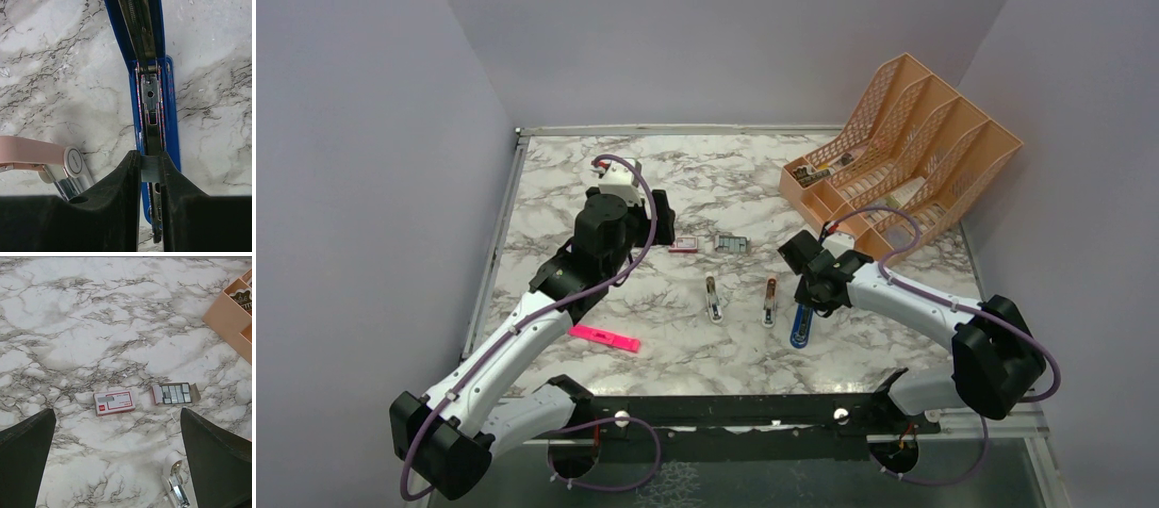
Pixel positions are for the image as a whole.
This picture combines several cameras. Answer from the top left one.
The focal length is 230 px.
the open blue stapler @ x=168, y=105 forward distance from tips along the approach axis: 3cm
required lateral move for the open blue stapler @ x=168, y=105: Right
